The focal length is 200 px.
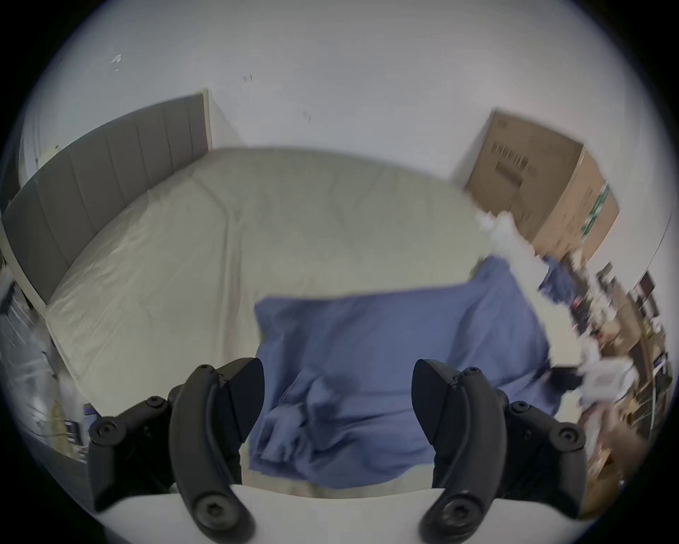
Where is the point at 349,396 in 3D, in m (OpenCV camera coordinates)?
(0.012, 0.147, 0.211)

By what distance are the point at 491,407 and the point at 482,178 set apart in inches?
44.01

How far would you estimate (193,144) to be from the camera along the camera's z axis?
0.716 meters

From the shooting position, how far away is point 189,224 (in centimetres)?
39.3

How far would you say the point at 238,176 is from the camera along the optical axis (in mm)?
594

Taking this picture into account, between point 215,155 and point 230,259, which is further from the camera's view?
point 215,155

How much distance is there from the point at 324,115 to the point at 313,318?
3.207ft

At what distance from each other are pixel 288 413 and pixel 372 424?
99 mm

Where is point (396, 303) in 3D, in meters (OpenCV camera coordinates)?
(0.091, 0.048, 0.310)

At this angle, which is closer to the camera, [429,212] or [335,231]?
[335,231]

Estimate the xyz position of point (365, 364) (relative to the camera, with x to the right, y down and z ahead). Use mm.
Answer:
(33, 118, 239)

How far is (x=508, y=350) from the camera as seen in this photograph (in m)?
0.259

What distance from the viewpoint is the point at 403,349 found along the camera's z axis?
0.261 meters

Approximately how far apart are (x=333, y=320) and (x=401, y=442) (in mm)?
187

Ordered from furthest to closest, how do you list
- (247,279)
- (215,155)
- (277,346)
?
(215,155)
(247,279)
(277,346)

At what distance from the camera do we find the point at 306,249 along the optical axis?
1.251 feet

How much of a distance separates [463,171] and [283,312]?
1.161 m

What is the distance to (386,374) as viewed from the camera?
0.235m

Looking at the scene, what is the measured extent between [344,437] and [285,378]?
99 millimetres

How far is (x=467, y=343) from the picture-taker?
0.887ft

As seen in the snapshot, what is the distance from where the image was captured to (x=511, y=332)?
28.7cm

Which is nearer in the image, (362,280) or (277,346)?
(277,346)

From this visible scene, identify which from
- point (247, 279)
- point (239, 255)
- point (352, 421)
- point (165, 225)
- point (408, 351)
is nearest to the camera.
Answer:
point (352, 421)
